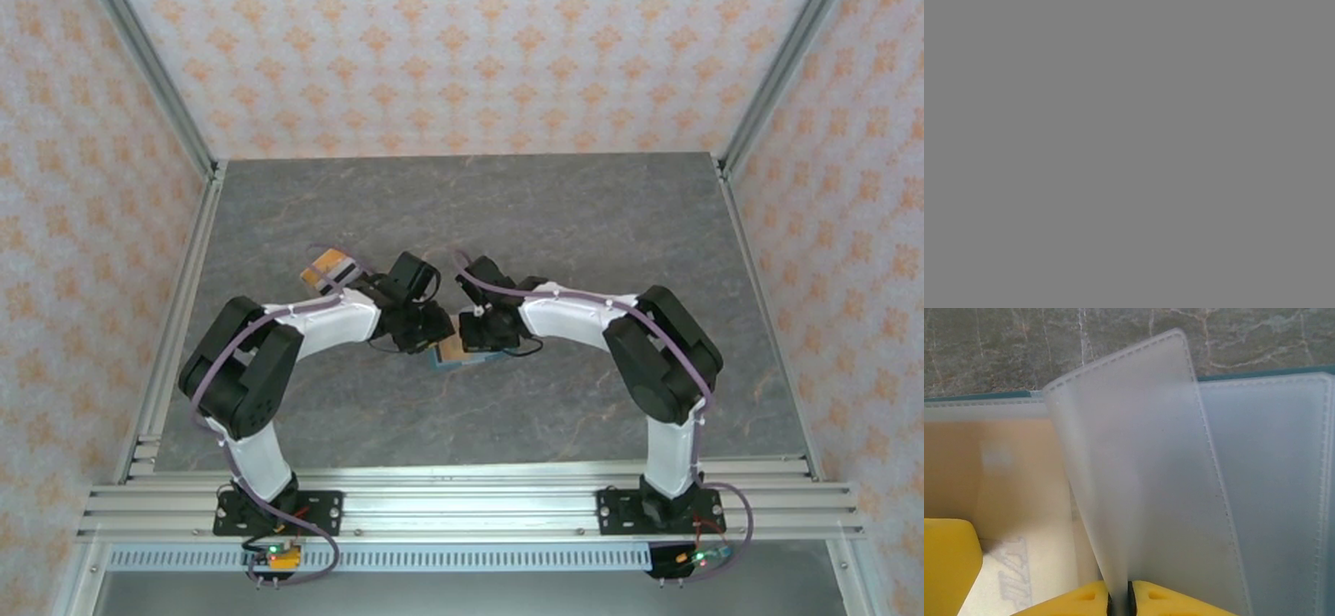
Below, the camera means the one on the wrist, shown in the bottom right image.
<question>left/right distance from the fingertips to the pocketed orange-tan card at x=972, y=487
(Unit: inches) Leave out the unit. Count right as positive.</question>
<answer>-2.1</answer>
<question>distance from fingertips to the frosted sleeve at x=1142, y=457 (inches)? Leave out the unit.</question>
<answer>1.8</answer>
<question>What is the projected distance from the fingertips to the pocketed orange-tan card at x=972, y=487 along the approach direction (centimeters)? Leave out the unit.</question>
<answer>2.0</answer>
